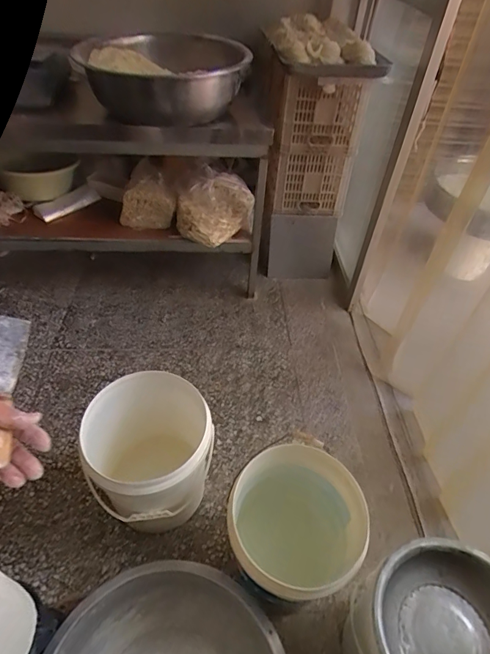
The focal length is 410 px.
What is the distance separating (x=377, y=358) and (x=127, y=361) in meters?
1.037

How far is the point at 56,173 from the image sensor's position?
1.692 m

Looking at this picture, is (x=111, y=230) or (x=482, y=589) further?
(x=111, y=230)

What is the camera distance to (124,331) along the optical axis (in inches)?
67.99

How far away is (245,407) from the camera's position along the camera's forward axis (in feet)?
4.895

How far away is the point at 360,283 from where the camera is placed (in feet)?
5.855

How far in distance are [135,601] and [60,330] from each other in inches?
42.04

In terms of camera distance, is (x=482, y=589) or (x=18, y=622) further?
(x=482, y=589)

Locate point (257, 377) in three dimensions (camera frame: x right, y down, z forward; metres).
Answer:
(0.049, 0.194, 1.603)

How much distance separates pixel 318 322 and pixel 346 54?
102.0 centimetres

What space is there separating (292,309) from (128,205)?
83.5 centimetres

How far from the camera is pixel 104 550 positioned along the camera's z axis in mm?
1151

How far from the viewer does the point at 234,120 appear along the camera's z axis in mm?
1374

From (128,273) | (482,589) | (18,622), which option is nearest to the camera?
(18,622)

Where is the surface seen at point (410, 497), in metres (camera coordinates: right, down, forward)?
(0.528, 0.542, 1.327)

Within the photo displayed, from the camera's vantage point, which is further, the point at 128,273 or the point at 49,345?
the point at 128,273

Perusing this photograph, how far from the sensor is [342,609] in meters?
1.098

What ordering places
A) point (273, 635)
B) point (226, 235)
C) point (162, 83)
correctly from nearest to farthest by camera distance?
point (273, 635), point (162, 83), point (226, 235)

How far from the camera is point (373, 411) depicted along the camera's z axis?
4.948 ft

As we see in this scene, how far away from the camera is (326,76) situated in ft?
4.606

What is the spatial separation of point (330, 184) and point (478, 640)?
5.219 feet

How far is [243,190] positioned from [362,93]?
1.899 feet

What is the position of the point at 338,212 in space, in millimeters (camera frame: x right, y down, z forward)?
(433, -532, 1896)
